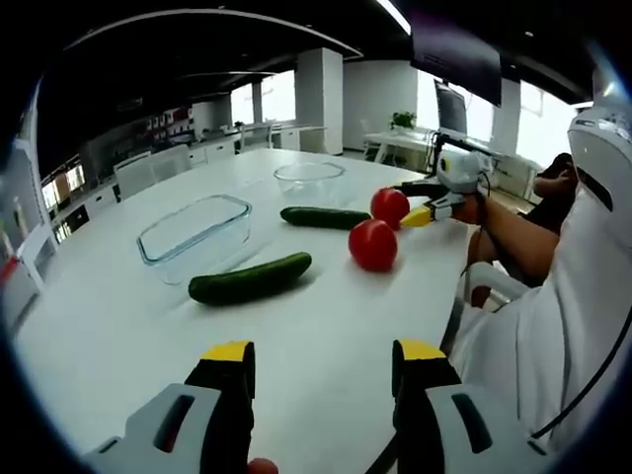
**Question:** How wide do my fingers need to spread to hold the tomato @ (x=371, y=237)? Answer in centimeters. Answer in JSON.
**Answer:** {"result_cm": 6.4}

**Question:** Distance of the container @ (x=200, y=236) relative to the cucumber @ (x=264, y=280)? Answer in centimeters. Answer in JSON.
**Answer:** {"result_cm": 10.8}

